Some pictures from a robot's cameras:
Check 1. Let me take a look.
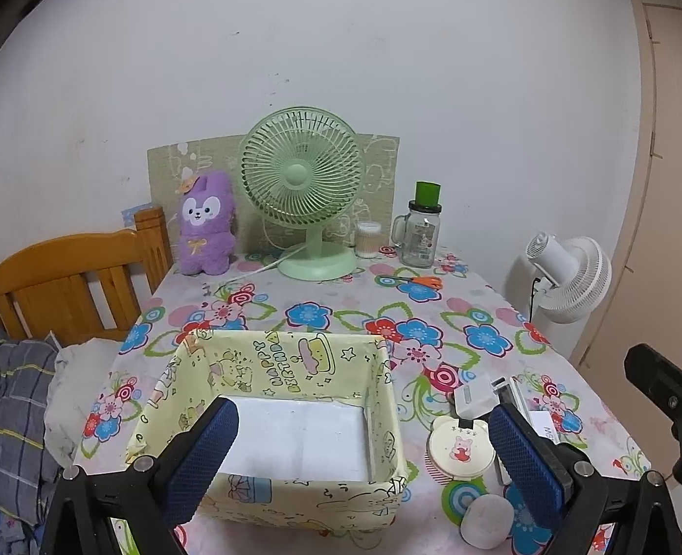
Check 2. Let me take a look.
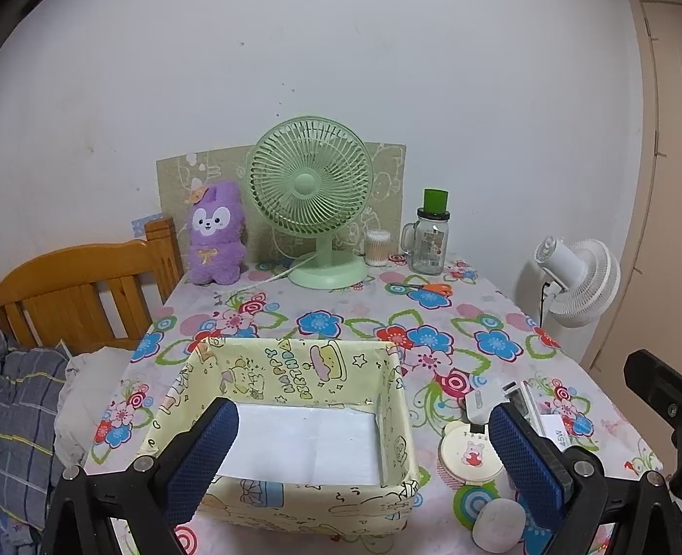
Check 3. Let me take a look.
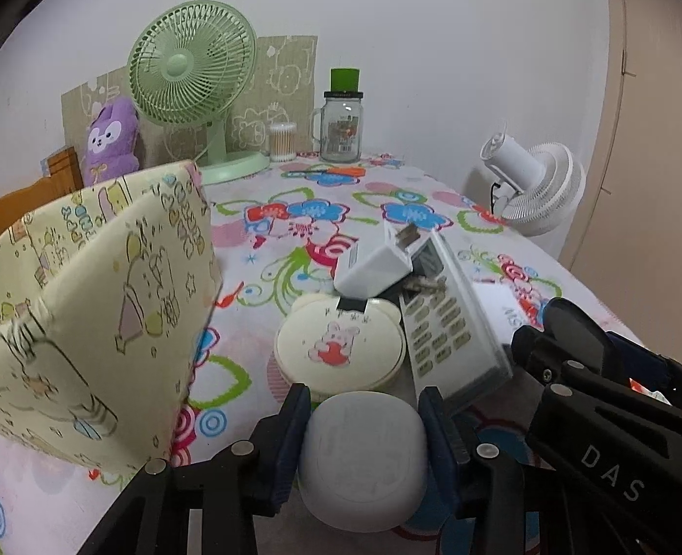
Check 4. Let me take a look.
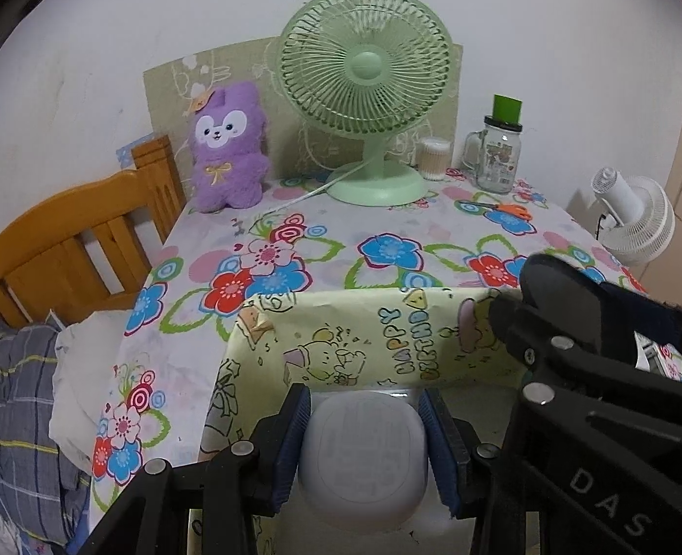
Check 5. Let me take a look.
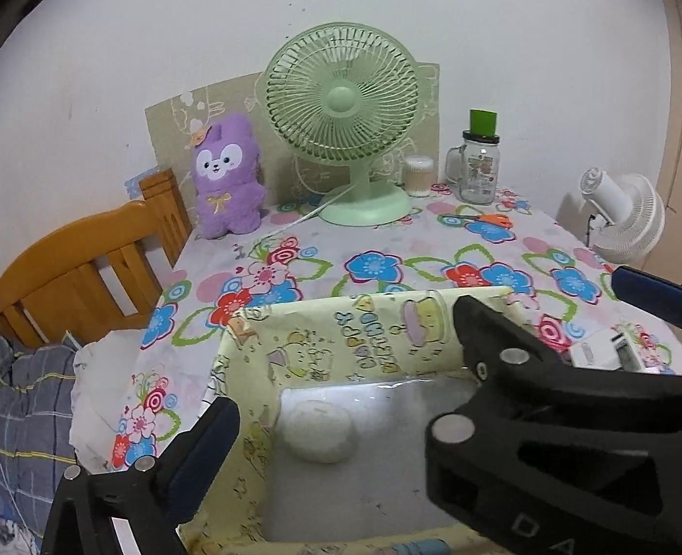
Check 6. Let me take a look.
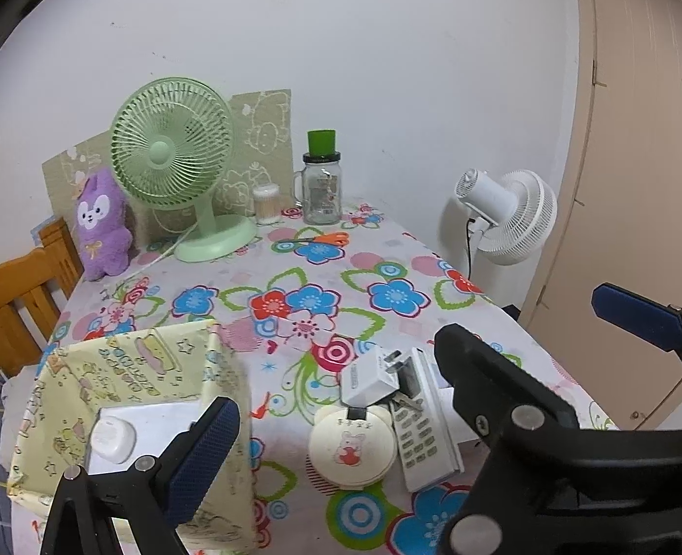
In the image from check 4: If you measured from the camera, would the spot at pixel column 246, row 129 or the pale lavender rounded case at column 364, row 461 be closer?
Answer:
the pale lavender rounded case at column 364, row 461
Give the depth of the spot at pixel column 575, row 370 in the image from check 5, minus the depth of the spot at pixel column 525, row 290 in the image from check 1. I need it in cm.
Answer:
-89.6 cm
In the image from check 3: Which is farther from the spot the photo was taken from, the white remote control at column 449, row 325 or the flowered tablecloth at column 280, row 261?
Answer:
the flowered tablecloth
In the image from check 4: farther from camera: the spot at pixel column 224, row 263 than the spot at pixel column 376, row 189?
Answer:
nope
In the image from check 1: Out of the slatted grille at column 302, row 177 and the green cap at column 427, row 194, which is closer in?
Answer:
the slatted grille
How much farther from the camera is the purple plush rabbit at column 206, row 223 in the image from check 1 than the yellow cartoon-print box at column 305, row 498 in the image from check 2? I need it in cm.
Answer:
43.4 cm
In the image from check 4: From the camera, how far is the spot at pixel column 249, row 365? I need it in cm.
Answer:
14.0 cm
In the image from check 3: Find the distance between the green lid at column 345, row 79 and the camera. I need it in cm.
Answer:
46.0 cm
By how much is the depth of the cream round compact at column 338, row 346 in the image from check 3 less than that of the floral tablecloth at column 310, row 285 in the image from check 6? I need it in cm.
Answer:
26.3 cm
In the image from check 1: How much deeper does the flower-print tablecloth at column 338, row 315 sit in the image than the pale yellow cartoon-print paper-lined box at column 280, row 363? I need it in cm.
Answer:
19.8 cm
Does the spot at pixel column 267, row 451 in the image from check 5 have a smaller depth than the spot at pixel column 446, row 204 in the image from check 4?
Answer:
yep
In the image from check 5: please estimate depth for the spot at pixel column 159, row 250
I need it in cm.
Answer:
60.8 cm
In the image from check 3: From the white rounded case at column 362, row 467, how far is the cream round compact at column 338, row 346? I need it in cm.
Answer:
8.3 cm
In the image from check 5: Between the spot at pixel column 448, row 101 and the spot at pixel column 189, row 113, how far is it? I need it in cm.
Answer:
53.2 cm
